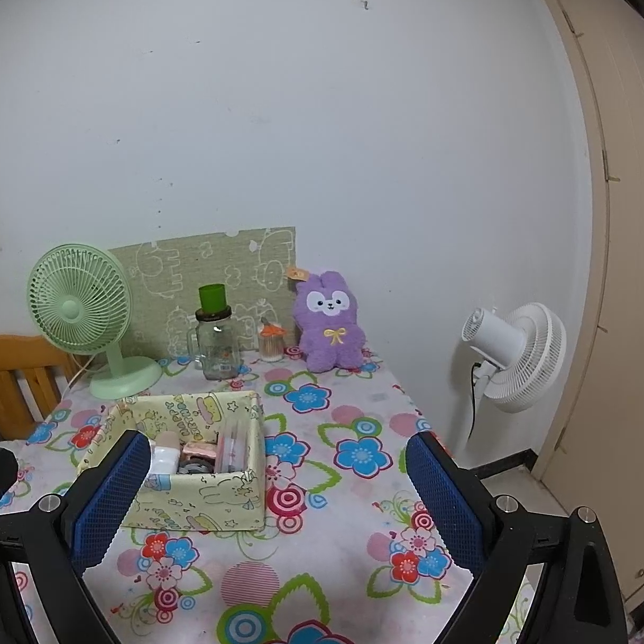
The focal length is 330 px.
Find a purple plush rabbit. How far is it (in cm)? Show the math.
Position in the image: (325, 304)
Opposite edges: (301, 328), (356, 316)
Apparent size = √((356 − 301)² + (328 − 316)²) = 56 px
Physical size ≈ 11.8 cm
Distance = focal length × physical size / apparent size = 330 × 11.8 / 56 = 69.5 cm
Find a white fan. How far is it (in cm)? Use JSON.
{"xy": [522, 347], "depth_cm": 61.6}
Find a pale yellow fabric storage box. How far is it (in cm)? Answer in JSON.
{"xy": [219, 502], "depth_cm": 29.0}
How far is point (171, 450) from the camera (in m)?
0.358
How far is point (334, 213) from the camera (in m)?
0.681
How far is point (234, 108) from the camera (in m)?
0.567
